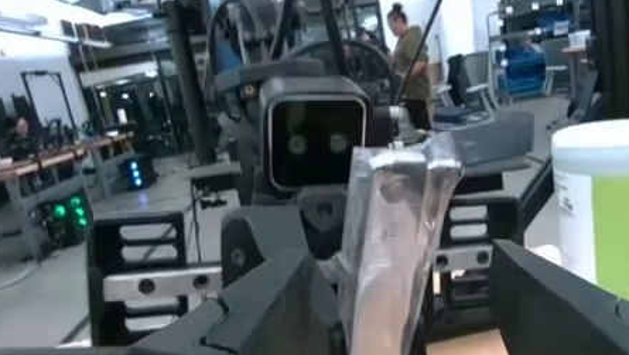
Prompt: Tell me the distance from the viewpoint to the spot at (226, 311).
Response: 72 millimeters

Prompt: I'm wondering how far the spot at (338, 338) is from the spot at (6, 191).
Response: 4815 millimeters

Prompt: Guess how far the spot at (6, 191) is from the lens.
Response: 4153 millimeters

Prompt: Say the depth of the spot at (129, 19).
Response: 5495 millimeters

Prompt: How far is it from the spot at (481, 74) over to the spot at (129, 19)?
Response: 4103 millimeters

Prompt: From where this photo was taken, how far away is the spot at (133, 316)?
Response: 196 millimeters

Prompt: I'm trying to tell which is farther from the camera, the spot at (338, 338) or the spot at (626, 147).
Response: the spot at (626, 147)

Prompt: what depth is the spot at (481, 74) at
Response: 5016 millimeters

